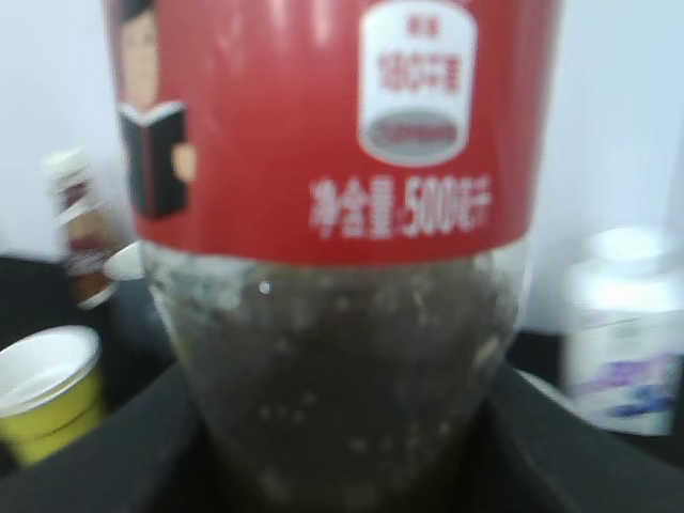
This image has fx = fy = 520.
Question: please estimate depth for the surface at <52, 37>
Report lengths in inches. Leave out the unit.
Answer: 25.6

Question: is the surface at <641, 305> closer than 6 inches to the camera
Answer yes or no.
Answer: no

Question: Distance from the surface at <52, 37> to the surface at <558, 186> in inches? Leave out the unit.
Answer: 24.1

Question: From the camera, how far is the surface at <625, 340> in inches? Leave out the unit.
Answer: 14.1

